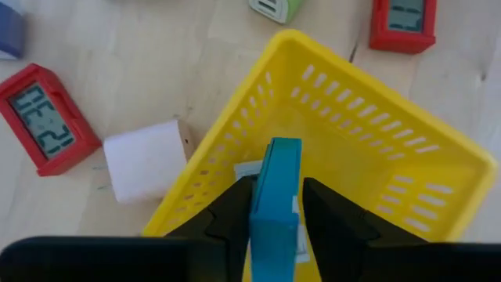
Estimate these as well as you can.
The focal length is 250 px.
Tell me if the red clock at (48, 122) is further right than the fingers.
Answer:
No.
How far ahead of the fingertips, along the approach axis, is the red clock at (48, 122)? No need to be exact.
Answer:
Roughly 5cm.
